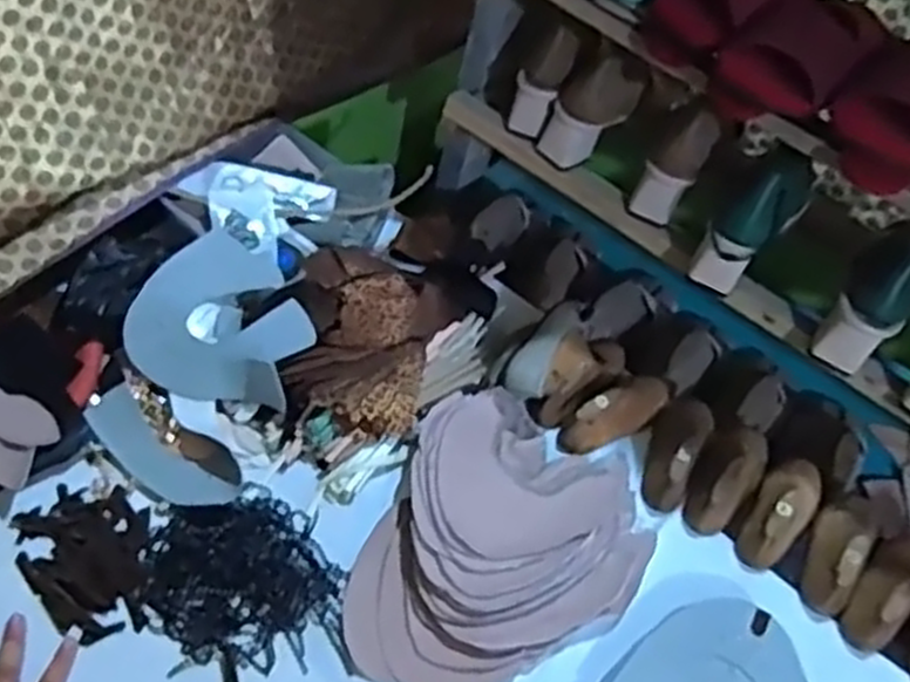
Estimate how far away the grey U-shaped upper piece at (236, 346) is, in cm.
90.8
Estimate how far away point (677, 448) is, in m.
0.867
